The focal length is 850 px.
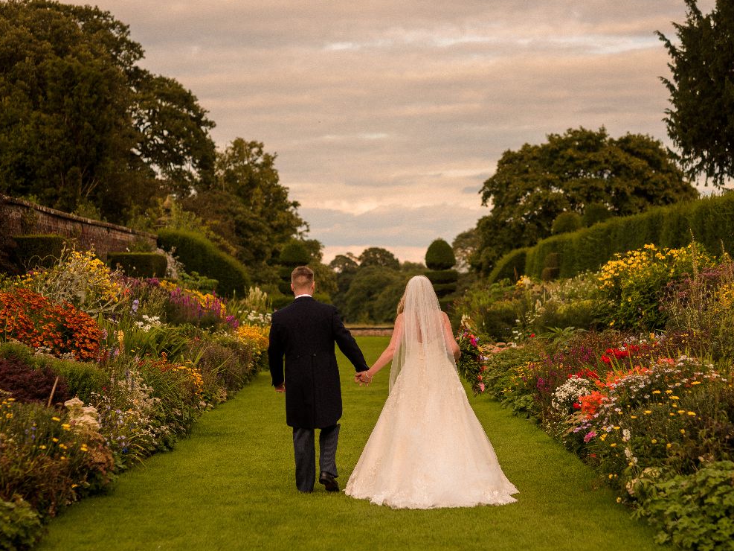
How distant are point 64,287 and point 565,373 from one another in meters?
7.53

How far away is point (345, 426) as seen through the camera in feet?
35.9

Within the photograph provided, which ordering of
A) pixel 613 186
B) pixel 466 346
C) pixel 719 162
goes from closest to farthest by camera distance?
1. pixel 466 346
2. pixel 719 162
3. pixel 613 186

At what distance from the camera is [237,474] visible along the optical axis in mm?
7935

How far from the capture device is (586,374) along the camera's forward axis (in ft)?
31.5

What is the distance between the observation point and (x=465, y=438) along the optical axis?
6887mm

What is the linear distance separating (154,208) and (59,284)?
86.6 ft

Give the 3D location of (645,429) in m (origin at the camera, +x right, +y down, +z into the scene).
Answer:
(2.15, 1.18, 6.54)

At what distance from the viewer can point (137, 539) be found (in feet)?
18.7

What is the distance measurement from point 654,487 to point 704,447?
507 mm

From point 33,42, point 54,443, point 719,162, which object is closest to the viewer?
point 54,443

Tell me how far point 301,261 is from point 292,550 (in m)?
32.0

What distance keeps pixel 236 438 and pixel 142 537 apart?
4.10 m

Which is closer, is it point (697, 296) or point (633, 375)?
point (633, 375)

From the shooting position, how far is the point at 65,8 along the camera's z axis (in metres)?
38.5

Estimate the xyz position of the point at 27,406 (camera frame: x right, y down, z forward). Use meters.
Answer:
(-2.62, 1.01, 6.61)

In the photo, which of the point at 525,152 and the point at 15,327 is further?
the point at 525,152

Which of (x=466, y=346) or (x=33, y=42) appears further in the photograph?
(x=33, y=42)

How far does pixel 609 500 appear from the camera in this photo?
6645mm

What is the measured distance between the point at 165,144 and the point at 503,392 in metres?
33.2

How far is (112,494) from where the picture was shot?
7.01 m

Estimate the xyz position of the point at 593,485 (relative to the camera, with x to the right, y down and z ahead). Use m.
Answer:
(1.82, 1.68, 6.82)

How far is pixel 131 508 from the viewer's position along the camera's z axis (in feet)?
21.6
